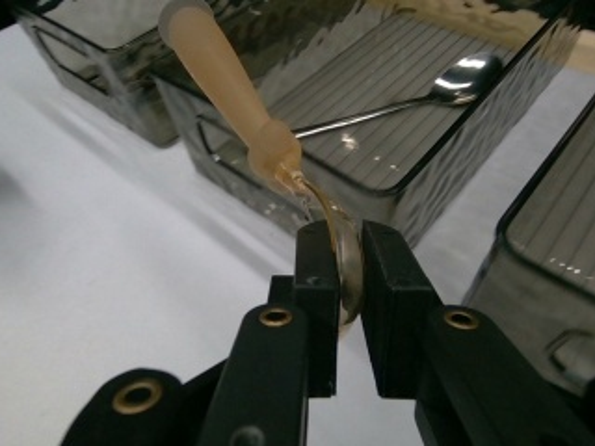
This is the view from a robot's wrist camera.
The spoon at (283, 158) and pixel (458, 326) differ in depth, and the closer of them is pixel (458, 326).
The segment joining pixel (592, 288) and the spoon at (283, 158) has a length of 180 millimetres.
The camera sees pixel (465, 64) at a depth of 275 millimetres.
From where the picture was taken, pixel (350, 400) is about 176 millimetres away.
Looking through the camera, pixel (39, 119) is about 326 millimetres away.
